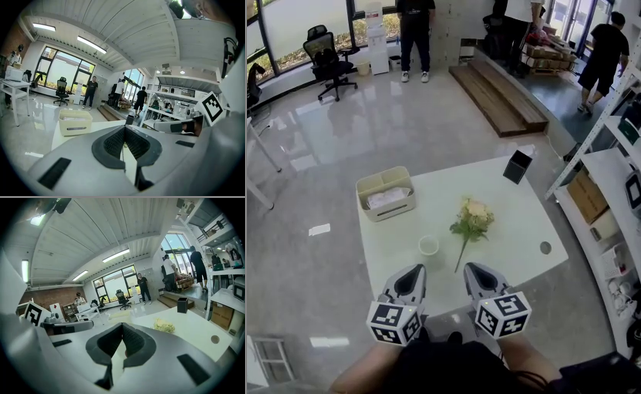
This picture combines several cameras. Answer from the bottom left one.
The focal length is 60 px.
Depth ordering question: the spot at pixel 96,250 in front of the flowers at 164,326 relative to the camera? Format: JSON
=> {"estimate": false}
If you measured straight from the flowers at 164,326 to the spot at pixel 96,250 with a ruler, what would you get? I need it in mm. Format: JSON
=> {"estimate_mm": 2737}
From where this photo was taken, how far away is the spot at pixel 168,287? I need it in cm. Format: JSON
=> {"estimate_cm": 257.0}
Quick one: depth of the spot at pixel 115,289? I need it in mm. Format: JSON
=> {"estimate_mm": 4310}
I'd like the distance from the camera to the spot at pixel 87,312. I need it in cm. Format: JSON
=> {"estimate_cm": 164.5}
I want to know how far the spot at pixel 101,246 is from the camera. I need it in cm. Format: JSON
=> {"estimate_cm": 166.8}
